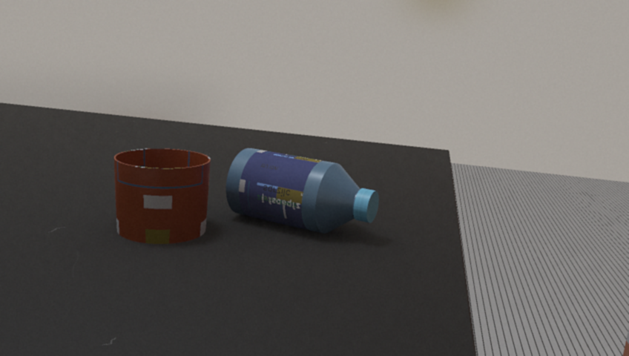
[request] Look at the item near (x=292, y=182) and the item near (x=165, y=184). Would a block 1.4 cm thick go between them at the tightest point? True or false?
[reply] True
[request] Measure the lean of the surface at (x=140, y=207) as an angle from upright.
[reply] 2°
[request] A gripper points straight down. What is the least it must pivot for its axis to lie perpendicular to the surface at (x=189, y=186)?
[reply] 88°
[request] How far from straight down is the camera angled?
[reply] 76°
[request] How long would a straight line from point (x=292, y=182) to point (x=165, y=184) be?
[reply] 11.5 cm
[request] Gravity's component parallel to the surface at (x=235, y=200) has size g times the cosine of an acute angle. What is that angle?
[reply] 21°
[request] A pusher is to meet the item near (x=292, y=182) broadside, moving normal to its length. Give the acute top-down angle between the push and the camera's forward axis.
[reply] 27°
